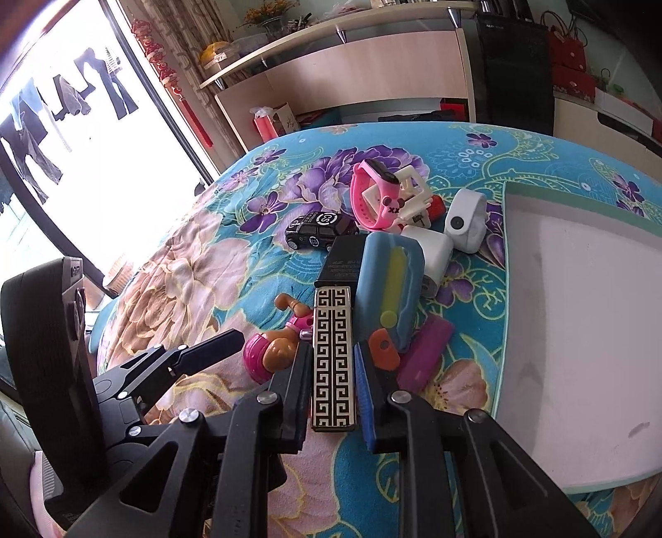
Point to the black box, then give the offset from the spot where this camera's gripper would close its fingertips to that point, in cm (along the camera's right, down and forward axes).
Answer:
[344, 261], offset (0.8, -5.2, 4.1)

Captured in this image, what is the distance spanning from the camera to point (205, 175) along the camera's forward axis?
1.422 m

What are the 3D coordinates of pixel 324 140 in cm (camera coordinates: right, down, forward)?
(-1.0, -25.6, 39.9)

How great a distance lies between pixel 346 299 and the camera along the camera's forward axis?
14.2 cm

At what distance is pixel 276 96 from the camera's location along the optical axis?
133.0 cm

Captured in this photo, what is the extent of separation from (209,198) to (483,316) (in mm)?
441

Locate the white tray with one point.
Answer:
[579, 331]

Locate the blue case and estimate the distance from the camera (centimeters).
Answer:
(389,290), 13.9 centimeters

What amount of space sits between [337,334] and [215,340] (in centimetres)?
9.7

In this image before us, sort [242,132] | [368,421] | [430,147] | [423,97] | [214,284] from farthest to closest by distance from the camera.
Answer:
1. [242,132]
2. [423,97]
3. [430,147]
4. [214,284]
5. [368,421]

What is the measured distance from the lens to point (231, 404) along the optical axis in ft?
0.554

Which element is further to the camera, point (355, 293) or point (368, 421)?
point (355, 293)

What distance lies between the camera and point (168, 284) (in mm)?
283

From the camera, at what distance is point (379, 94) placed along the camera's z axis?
3.715 ft

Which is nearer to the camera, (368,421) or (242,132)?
(368,421)

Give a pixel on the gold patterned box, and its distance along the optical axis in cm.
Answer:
(333, 356), 12.2 cm

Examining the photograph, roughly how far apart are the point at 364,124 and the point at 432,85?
105.1cm

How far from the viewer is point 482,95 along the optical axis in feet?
2.694

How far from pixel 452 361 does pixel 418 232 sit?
96 millimetres

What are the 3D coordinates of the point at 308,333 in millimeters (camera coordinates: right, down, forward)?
(-13, 30, 156)

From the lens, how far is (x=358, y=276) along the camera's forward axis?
155 millimetres
